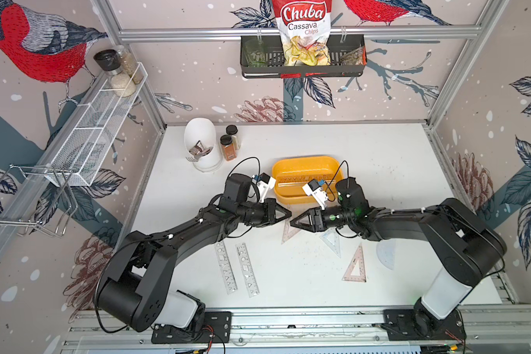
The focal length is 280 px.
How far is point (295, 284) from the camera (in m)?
0.819
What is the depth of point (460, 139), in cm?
110.0
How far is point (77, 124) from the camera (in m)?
0.735
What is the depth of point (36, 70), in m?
0.674
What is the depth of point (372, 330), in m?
0.754
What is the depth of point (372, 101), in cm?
121.4
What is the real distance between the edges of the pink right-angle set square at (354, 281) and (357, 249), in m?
0.094
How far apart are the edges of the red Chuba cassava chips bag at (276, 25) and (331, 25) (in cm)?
16.3
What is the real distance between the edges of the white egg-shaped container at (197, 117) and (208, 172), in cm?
21.0
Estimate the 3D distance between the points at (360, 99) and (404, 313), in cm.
79.0
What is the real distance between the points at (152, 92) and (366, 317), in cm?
108.6
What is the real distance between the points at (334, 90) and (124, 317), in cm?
101.3
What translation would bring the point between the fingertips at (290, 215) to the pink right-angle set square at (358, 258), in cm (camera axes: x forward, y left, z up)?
2.4, -20.5, -13.7
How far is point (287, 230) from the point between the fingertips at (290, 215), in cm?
4.6
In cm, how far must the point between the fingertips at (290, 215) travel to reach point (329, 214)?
11.9
